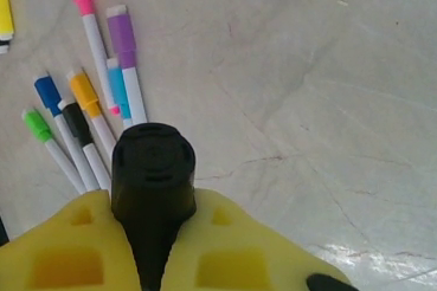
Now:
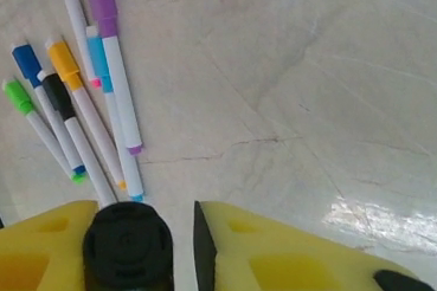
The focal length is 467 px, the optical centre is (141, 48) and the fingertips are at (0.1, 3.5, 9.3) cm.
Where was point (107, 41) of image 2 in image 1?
[126, 72]
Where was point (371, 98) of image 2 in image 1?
[361, 118]
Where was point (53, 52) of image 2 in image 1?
[75, 83]
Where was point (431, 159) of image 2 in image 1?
[413, 169]
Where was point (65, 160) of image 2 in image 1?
[83, 185]
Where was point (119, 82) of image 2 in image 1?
[136, 109]
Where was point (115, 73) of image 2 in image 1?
[133, 101]
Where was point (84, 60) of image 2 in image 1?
[104, 90]
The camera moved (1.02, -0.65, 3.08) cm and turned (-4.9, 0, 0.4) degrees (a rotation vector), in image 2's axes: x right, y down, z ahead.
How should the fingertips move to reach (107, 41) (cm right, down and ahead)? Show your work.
Same point in image 1: (126, 72)
Lens distortion: small
Without the rotation = (126, 72) rotated by (4.9, 0, -0.4) degrees = (126, 32)
Shift in x = 126 − 107 = 19 px
Pixels from centre = 126 − 141 = -15 px
Depth = (focal length × move right − pixels from centre × move ahead) ÷ shift = (467 × 1.02 − (-15) × 3.08) ÷ 19 = (476.34 − (-46.2)) ÷ 19 = 522.54 ÷ 19 = 27.5 cm
Right of the camera = (x − centre x) × depth ÷ focal length = (107 − 141) × 27.5 ÷ 467 = -2.0 cm
Down from the camera = (y − centre y) × depth ÷ focal length = (41 − 48) × 27.5 ÷ 467 = -0.4 cm
From the fingertips = (right, down, depth) − fingertips = (-2.0, -0.4, 27.5) − (0.1, 3.5, 9.3) = (-2.1, -3.9, 18.2) cm
Between the fingers? no
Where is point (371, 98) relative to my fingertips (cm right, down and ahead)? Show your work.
Same point in image 1: (361, 118)
Lens distortion: small
Without the rotation = (361, 118) rotated by (4.9, 0, -0.4) degrees = (359, 76)
Shift in y = 76 − 98 = -22 px
Pixels from centre = 76 − 48 = 28 px
Depth = (focal length × move down − pixels from centre × move ahead) ÷ shift = (467 × (-0.65) − 28 × 3.08) ÷ (-22) = (-303.55 − 86.24) ÷ (-22) = -389.79 ÷ (-22) = 17.7 cm
Right of the camera = (x − centre x) × depth ÷ focal length = (371 − 141) × 17.7 ÷ 467 = 8.7 cm
Down from the camera = (y − centre y) × depth ÷ focal length = (98 − 48) × 17.7 ÷ 467 = 1.9 cm
From the fingertips = (right, down, depth) − fingertips = (8.7, 1.9, 17.7) − (0.1, 3.5, 9.3) = (8.6, -1.6, 8.4) cm
Between the fingers? no
